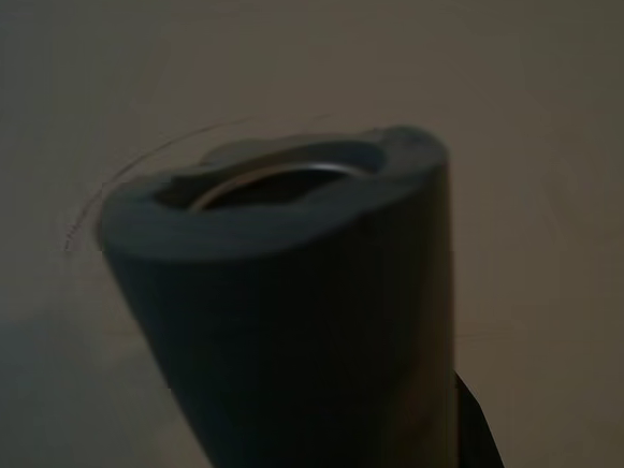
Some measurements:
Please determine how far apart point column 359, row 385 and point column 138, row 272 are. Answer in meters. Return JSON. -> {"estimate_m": 0.047}
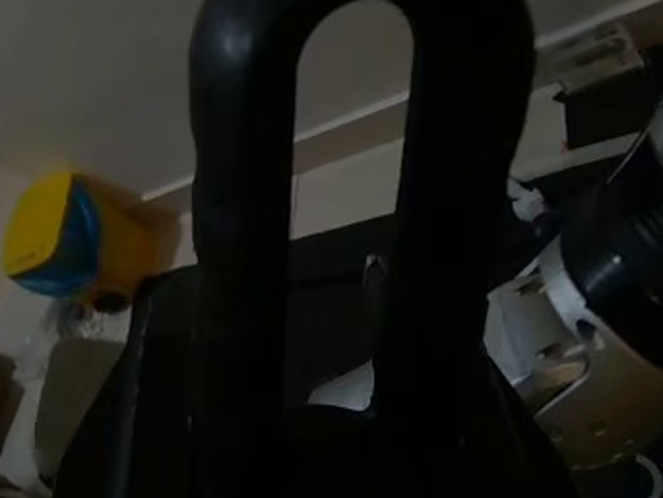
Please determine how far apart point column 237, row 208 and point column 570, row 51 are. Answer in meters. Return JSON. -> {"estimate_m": 1.050}
